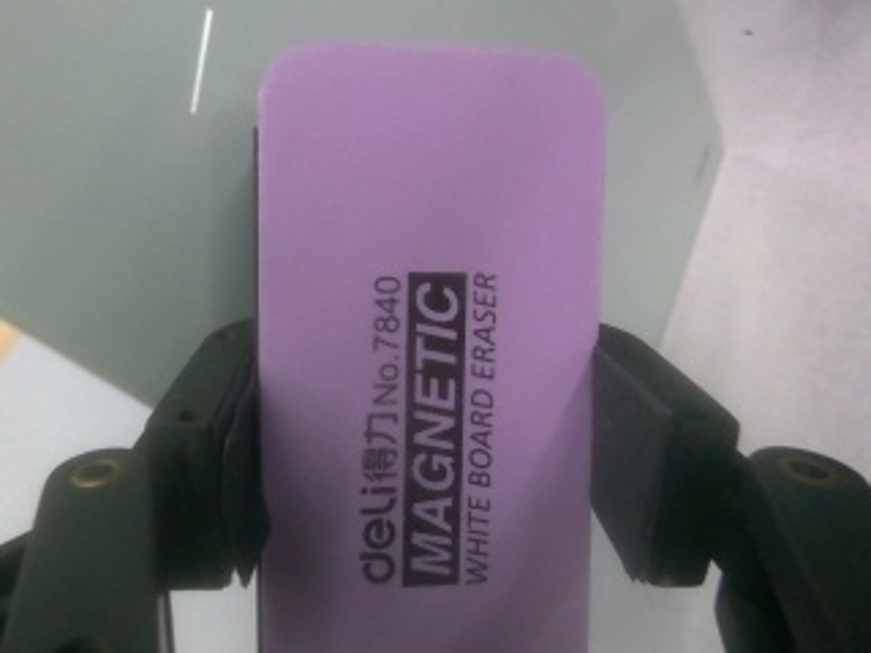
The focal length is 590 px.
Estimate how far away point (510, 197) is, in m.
0.087
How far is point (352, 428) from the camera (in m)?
0.085
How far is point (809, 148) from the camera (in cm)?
24.4
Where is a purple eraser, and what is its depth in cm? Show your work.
Pixel: (434, 145)
Endpoints: (259, 349), (592, 349)
Size in pixels = 592 - 259 = 333 px
True size: about 4.9 cm
Depth = focal length * true size / size in pixels = 590 * 4.9 / 333 = 8.7 cm
